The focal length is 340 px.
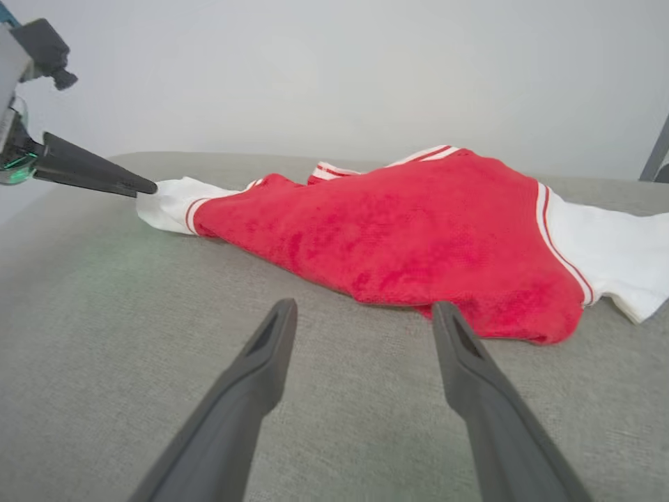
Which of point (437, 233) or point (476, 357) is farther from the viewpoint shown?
point (437, 233)

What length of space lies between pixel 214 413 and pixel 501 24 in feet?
1.786

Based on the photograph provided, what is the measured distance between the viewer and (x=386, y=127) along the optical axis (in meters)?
0.596

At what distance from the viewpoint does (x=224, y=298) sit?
11.54 inches

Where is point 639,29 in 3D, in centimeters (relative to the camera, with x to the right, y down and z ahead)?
(36.8, -26.8, 37.6)

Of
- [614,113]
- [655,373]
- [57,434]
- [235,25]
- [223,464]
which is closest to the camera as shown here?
[223,464]

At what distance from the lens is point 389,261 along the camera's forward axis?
0.238 meters

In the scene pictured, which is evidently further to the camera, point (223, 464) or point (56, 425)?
point (56, 425)

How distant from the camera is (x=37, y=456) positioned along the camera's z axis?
0.244m

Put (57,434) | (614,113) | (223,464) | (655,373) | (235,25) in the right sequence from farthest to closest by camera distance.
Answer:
(235,25), (614,113), (57,434), (655,373), (223,464)

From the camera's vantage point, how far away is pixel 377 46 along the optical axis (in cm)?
50.9

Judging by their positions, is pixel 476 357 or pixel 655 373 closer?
pixel 476 357

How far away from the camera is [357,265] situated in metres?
0.245

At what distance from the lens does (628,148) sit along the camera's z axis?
476mm

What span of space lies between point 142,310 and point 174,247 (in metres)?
0.075

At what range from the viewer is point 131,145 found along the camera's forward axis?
2.832 ft

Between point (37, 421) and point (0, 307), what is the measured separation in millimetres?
170

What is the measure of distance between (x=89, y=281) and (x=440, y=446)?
34.9 cm

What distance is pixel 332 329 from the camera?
0.820 ft

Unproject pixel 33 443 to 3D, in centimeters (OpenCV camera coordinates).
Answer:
(-21.4, 13.7, 25.1)

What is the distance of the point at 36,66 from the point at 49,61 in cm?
1.0

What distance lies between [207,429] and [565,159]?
624 mm

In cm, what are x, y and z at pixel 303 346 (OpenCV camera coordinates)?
(-2.2, 6.7, 24.6)
